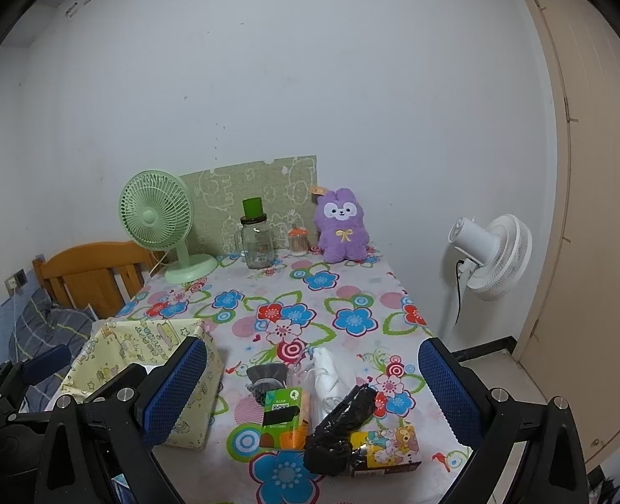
The depth of point column 239, row 170 is 29 inches.
The grey pouch at column 265, row 378 is at a depth of 11 inches.
The depth of point column 260, row 149 is 28 inches.
Point column 278, row 266 sits 28 inches from the camera.
Point column 429, row 402 appears at a camera distance of 10 inches.
From the grey pouch at column 265, row 378 to point column 429, row 402 it is 8 inches.
